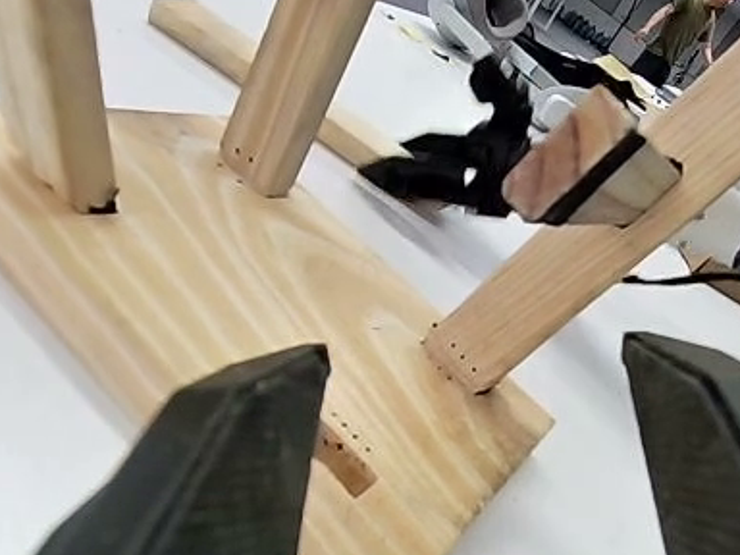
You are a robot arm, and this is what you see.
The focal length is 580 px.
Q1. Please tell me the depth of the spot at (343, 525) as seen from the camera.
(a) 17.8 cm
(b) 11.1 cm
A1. a

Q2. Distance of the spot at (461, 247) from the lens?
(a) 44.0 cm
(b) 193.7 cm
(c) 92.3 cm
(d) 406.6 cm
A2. a

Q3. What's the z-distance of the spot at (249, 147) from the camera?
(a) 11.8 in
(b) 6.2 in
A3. a

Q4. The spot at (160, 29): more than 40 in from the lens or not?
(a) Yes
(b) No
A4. b

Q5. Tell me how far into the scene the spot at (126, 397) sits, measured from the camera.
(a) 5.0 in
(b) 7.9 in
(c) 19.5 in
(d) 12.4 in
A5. b

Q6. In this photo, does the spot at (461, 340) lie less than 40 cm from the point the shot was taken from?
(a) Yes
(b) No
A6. a

